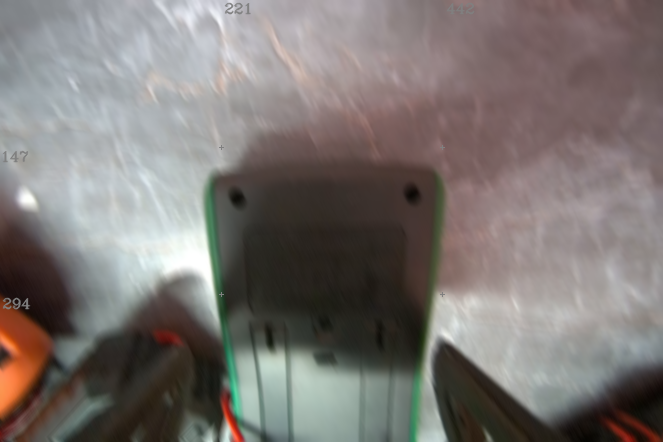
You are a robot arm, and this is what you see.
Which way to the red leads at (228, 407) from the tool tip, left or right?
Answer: Left.
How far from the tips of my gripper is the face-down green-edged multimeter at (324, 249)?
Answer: Around 4.0 cm.
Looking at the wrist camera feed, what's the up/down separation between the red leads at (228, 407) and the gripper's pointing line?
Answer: 3.1 cm down.
